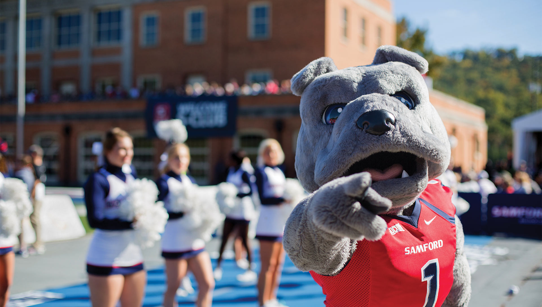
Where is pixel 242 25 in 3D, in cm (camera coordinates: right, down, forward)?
(-146, -652, 2302)

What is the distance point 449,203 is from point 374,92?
2.29ft

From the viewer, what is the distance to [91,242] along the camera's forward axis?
3555 mm

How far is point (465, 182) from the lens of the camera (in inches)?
538

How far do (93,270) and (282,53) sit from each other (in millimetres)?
19732

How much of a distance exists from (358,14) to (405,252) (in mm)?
22886

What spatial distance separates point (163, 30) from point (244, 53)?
5.05m

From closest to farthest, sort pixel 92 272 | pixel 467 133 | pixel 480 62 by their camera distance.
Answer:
pixel 92 272
pixel 467 133
pixel 480 62

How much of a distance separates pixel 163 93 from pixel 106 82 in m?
7.03

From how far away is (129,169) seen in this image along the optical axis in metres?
4.04

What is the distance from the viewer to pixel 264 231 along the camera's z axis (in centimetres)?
521

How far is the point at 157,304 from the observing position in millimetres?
5582

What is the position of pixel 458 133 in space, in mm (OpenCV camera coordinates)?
(11723, -1263, 28297)

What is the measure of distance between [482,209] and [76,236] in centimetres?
981

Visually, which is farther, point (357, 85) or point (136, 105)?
point (136, 105)

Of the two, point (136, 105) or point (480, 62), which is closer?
point (136, 105)

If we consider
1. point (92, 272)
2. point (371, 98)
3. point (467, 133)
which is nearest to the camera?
point (371, 98)

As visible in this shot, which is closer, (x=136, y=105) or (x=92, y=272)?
(x=92, y=272)

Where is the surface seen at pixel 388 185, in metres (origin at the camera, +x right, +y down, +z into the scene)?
(0.41, 0.11, 1.58)

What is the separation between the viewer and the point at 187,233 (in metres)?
4.49

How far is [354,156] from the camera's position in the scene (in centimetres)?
155

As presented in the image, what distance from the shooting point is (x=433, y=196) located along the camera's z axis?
202 cm

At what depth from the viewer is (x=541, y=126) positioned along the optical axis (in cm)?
1712
